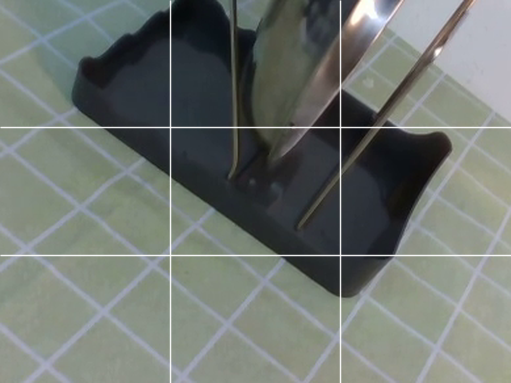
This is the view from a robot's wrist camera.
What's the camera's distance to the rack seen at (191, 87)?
~50.2 cm
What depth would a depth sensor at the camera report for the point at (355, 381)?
~40.7 cm
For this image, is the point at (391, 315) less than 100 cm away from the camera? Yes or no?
yes
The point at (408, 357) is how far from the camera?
~43.2 cm
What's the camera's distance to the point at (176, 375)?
~36.7 cm
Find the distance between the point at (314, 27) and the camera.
~33.5 cm
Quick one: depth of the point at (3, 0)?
~48.6 cm
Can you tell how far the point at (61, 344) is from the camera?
~35.5 cm
